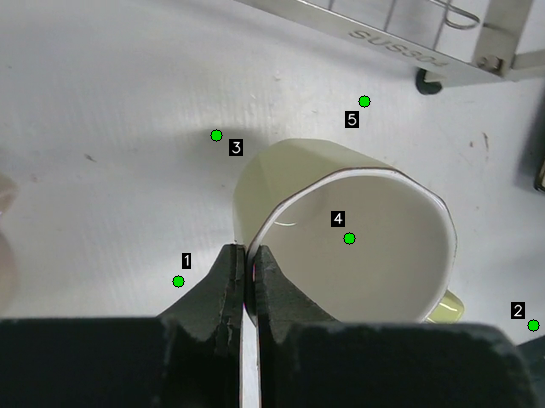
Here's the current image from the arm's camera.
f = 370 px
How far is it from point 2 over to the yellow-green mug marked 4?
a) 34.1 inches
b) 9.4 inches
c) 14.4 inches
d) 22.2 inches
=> c
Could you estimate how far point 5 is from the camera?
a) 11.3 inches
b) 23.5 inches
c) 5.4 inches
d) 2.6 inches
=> a
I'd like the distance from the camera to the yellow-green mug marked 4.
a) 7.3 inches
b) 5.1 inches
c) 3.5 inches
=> a
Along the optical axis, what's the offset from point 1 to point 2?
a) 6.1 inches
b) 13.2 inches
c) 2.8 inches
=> a
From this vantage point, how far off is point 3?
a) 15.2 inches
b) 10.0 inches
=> b
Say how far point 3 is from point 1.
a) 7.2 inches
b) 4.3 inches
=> b
